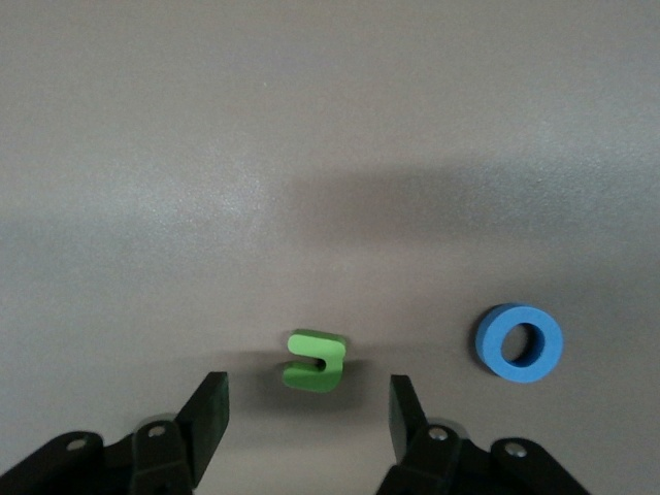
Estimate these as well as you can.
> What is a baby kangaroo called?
A joey
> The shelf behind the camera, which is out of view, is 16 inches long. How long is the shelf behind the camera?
The shelf behind the camera is 16 inches long.
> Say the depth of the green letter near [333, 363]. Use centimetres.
The camera is 16.4 cm from the green letter near [333, 363].
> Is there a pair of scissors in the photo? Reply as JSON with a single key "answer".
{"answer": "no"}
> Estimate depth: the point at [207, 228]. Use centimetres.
Estimated at 16.7 cm.
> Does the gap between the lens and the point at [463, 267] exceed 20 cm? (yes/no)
no
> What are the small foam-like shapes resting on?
They are resting on a plain, greyish flat surface.
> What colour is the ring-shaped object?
Blue
